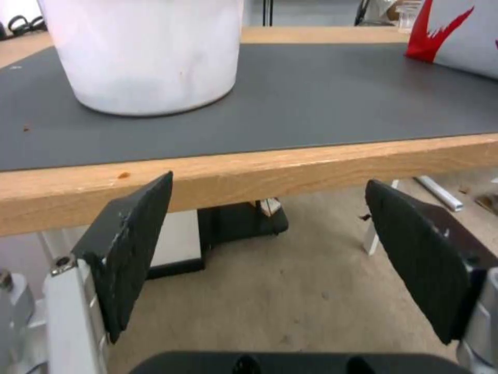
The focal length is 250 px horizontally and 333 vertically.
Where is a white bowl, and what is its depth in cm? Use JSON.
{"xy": [142, 52], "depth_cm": 22.1}
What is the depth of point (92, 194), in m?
0.18
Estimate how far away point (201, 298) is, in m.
1.03
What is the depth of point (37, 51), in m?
0.46
